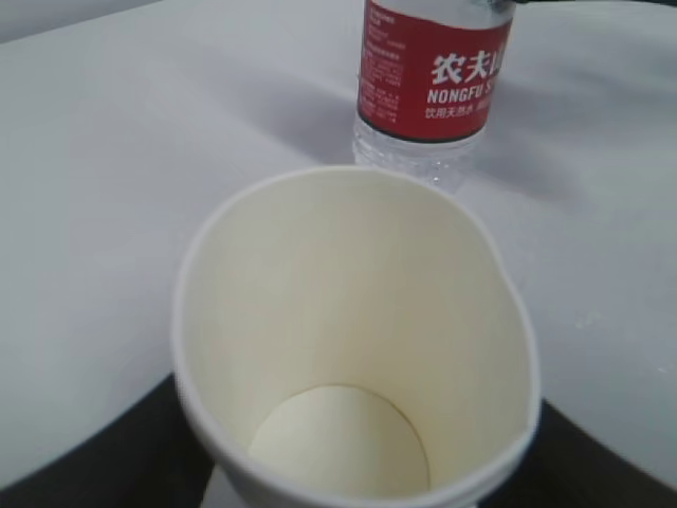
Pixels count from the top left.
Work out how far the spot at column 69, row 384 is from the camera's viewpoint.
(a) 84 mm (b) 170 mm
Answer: (b) 170 mm
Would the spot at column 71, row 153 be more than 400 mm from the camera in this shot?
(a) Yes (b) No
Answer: (b) No
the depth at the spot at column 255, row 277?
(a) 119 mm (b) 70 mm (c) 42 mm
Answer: (a) 119 mm
